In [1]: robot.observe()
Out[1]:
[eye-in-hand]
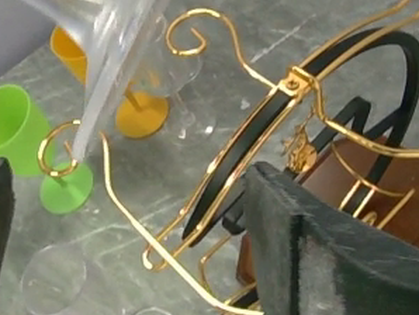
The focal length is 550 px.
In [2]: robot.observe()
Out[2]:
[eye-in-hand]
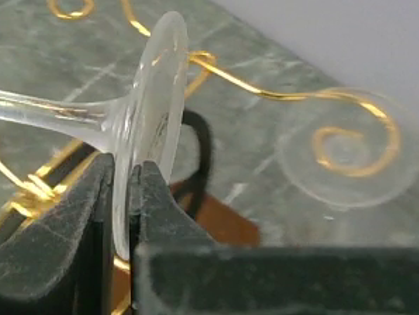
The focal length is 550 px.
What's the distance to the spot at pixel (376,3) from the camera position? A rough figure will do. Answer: 49 centimeters
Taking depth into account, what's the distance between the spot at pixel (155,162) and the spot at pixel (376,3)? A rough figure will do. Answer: 39 centimeters
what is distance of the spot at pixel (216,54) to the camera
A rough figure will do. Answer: 65 centimeters
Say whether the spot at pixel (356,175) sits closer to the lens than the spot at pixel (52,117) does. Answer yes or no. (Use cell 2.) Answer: no
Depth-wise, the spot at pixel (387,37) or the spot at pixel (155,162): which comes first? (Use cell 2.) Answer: the spot at pixel (155,162)
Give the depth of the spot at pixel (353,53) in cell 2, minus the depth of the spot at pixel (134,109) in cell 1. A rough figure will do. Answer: -15 centimeters
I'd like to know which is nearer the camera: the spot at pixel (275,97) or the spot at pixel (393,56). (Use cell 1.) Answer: the spot at pixel (275,97)
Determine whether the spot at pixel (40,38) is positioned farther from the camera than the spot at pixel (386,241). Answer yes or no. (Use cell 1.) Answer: yes
